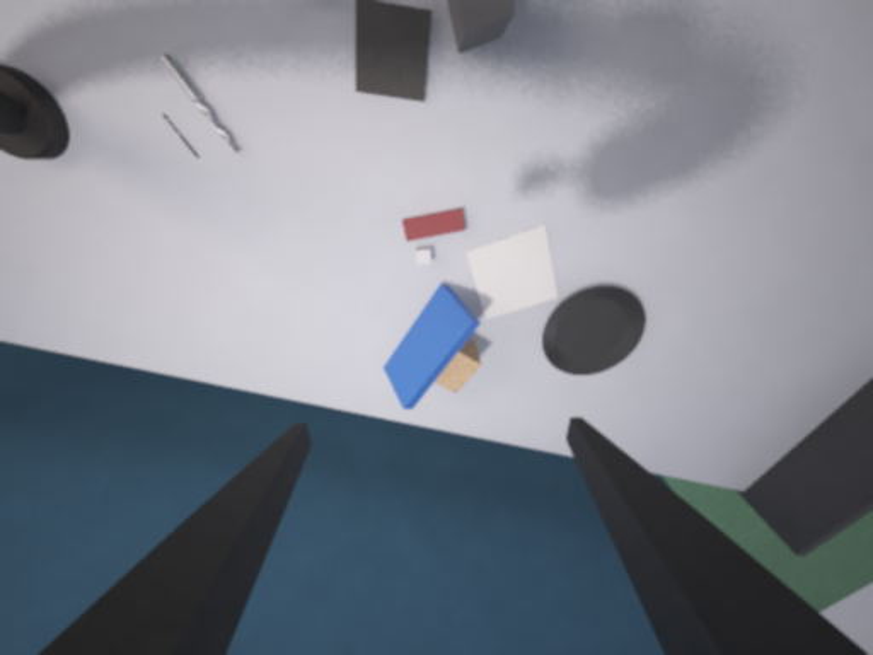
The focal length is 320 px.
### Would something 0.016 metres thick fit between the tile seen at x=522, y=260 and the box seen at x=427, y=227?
Yes

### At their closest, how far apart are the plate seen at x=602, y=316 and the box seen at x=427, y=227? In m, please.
0.177

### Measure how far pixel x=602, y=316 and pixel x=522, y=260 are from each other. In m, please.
0.161

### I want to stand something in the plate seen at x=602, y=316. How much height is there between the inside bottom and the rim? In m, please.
0.009

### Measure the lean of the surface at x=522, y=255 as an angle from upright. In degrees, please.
90

